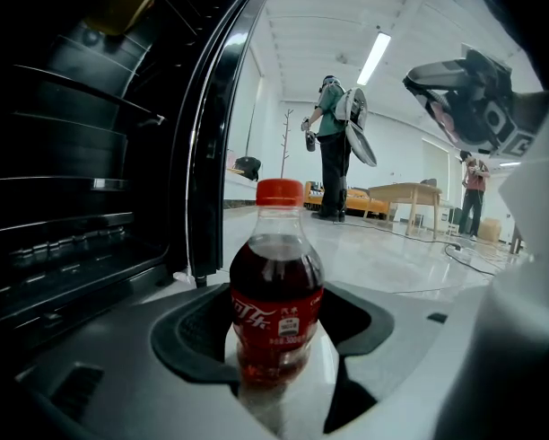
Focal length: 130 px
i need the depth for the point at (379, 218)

99 in

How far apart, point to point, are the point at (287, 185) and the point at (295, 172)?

126 in

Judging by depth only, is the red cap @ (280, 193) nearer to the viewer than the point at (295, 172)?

yes

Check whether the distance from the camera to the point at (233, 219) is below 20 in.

no

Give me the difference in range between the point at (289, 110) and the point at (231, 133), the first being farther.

16 in

